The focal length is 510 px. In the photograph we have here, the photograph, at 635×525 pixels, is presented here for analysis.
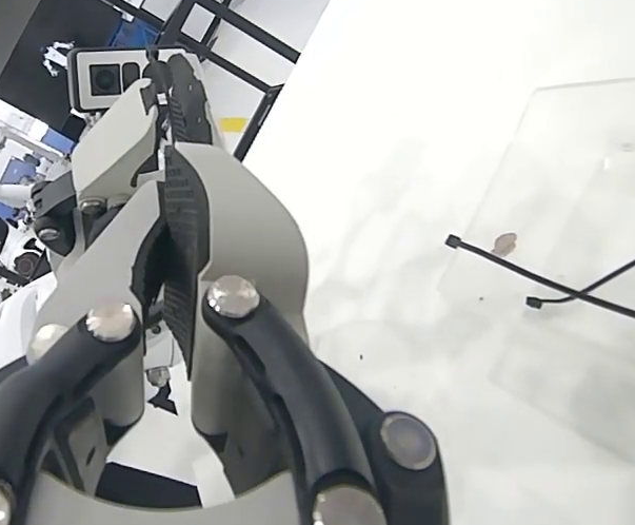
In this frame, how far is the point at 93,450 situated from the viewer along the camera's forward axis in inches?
3.26

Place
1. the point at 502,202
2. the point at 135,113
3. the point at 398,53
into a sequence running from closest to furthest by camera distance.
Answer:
1. the point at 135,113
2. the point at 502,202
3. the point at 398,53

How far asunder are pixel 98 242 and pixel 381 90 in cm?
36.1

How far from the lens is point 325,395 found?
7.8cm

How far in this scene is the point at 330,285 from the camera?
1.209 ft

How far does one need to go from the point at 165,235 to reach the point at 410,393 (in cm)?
19.8

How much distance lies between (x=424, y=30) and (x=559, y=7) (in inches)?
4.63

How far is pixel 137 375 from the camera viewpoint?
0.084 m

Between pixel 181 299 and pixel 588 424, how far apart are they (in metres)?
0.161

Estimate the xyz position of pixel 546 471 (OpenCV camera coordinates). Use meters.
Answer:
(0.075, 0.070, 0.218)

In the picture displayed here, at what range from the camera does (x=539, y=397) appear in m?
0.231

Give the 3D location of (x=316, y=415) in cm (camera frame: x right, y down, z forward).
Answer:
(-0.1, 2.0, 7.6)

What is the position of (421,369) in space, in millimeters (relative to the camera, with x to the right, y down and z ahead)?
(46, 49, 281)

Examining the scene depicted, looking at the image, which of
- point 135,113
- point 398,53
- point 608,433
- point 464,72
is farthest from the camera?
point 398,53

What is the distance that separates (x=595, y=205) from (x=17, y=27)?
99.9 cm

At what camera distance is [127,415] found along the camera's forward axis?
87 millimetres

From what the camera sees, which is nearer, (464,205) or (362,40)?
(464,205)

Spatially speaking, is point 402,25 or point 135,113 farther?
point 402,25

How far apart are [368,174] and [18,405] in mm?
337

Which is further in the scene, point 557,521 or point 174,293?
point 557,521

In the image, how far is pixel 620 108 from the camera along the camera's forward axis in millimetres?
248

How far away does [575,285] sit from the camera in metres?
0.236

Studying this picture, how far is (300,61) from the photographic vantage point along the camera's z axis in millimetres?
582
